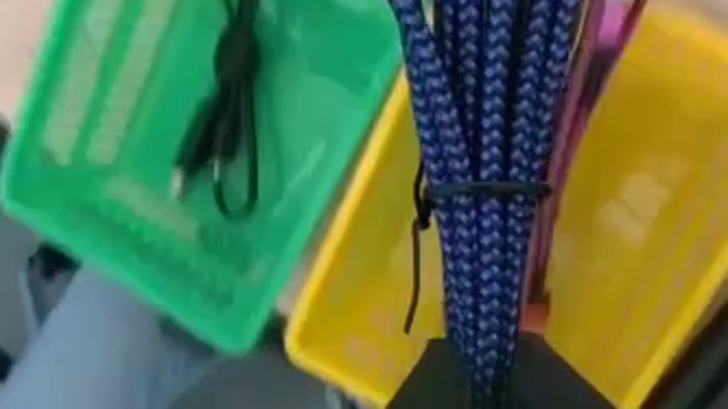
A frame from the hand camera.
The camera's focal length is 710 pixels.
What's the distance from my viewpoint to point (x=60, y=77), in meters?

About 0.261m

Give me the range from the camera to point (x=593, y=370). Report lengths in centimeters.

About 24.2cm

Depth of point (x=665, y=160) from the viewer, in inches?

About 9.8in

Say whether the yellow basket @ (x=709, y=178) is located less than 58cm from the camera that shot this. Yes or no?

Yes

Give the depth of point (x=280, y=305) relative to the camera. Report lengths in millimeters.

About 306mm

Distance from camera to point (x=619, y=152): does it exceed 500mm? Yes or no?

No

